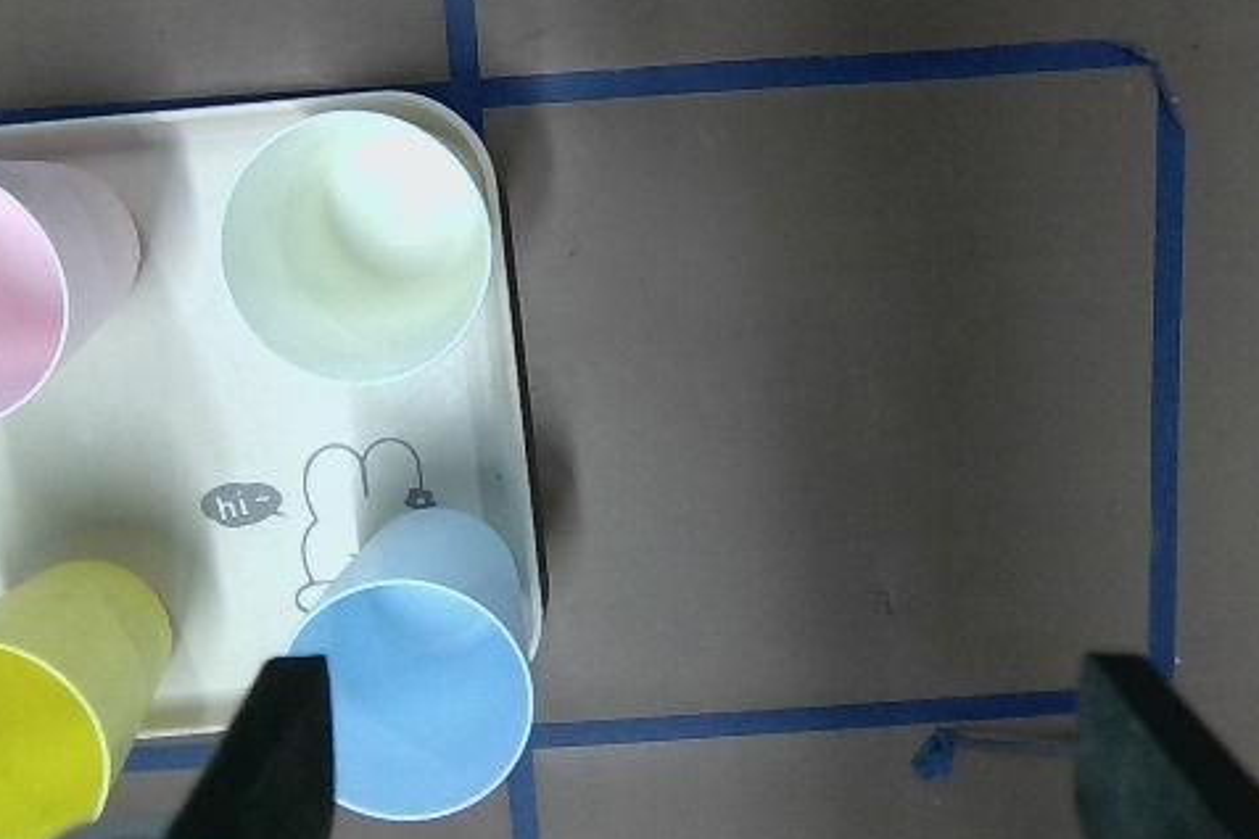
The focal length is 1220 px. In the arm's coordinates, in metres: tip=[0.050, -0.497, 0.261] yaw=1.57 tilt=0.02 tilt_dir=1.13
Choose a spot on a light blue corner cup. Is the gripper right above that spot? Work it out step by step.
Light blue corner cup: pixel (418, 631)
Going straight down, the gripper lands at: (646, 308)
Gap right in the picture ≈ -0.084 m
Gap up in the picture ≈ -0.116 m
Picture right, in the arm's axes = (cos(yaw), sin(yaw)) = (cos(1.57), sin(1.57)) = (0.001, 1.000)
Picture up, in the arm's axes = (-sin(yaw), cos(yaw)) = (-1.000, 0.001)
Move = gap right * picture right + gap up * picture up = -0.084 * (0.001, 1.000) + (-0.116) * (-1.000, 0.001) = (0.116, -0.084) m
New position = tip + move = (0.050, -0.497) + (0.116, -0.084) = (0.166, -0.581) m
Length of the move = sqrt(0.116^2 + (-0.084)^2) = 0.143 m
Lined up (within 0.02 m)? 0.143 >= 0.02, so no
